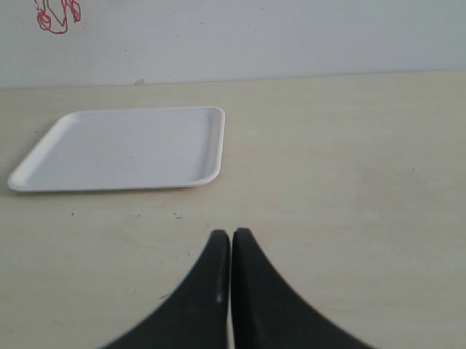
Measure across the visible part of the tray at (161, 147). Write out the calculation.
Actual span ≈ 26.1 cm
Opposite edges: (29, 152), (222, 145)
Span in the image = √((222 − 29)² + (152 − 145)²) = 193 px
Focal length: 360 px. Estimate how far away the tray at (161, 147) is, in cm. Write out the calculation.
Depth = focal length × actual span / span in the image = 360 × 26.1 / 193 = 48.7 cm
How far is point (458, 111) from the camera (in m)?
0.520
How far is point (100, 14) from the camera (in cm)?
61.1
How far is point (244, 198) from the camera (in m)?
0.398
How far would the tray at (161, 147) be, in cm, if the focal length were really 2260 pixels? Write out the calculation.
Depth = focal length × actual span / span in the image = 2260 × 26.1 / 193 = 305.6 cm
